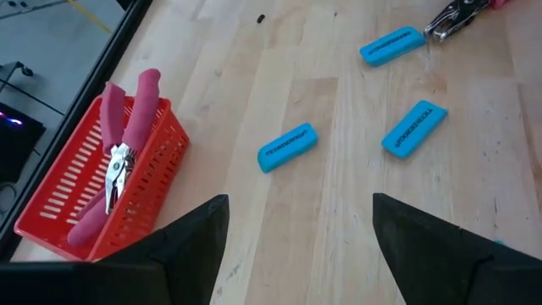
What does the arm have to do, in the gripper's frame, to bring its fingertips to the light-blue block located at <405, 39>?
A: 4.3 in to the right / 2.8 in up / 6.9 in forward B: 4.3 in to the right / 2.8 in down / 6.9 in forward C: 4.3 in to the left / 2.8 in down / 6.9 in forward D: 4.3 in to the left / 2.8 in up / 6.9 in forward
A
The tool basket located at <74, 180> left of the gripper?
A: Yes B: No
A
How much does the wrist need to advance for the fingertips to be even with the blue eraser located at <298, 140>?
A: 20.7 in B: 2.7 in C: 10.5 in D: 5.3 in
D
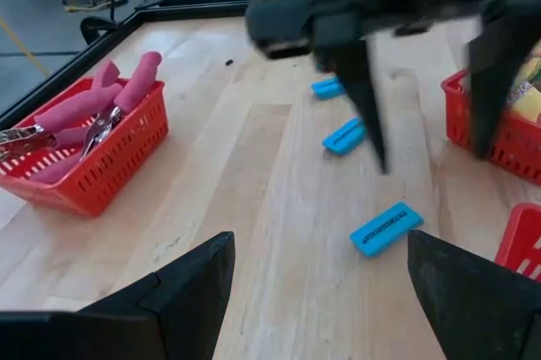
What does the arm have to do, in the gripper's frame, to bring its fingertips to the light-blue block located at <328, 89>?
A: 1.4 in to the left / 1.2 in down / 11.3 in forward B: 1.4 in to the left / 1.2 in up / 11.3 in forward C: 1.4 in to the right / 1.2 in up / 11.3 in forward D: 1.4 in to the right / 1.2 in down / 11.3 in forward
C
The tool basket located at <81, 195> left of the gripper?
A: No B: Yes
B
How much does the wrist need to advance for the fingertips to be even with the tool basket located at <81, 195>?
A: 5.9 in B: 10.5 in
A
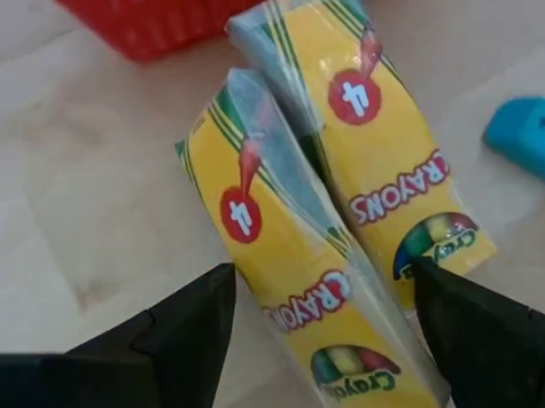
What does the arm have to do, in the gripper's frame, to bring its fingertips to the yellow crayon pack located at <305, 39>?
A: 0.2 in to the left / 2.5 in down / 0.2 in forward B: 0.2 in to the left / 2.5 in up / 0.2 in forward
B
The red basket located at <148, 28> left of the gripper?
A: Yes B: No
A
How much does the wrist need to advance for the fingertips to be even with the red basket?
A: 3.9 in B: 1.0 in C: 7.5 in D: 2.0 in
B
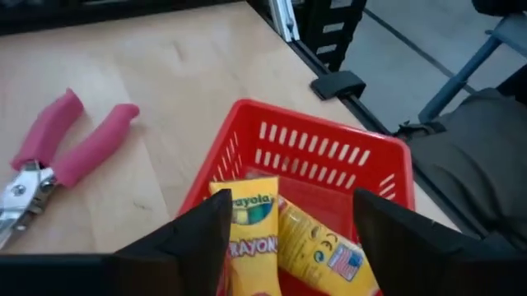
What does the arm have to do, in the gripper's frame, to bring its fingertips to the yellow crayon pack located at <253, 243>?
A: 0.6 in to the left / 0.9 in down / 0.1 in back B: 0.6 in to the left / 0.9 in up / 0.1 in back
A
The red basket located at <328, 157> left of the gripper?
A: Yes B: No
B
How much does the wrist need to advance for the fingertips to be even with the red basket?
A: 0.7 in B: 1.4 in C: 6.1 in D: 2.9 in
D
